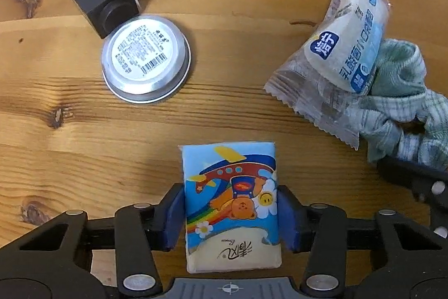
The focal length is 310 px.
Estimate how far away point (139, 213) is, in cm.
9.6
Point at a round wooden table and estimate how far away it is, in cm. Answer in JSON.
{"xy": [3, 112], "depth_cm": 16.8}
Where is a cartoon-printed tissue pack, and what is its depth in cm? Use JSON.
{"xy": [232, 203], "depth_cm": 12.8}
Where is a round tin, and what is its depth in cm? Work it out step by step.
Location: (144, 64)
Opposite edges: (104, 80), (187, 39)
Size in pixels = √((187 − 104)² + (80 − 39)²) = 93 px
Physical size ≈ 5.1 cm
Distance = focal length × physical size / size in pixels = 310 × 5.1 / 93 = 17.0 cm
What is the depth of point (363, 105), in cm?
16.4
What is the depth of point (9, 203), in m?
0.154
